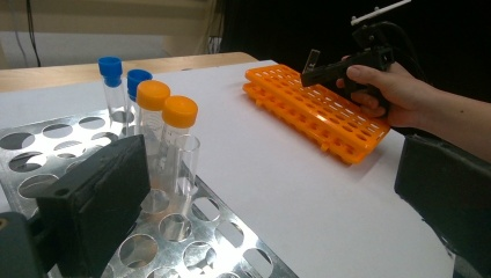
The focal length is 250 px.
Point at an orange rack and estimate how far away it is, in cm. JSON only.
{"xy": [324, 116], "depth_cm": 38.3}
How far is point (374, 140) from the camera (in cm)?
36.5
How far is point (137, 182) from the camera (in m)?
0.082
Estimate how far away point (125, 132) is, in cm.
20.2
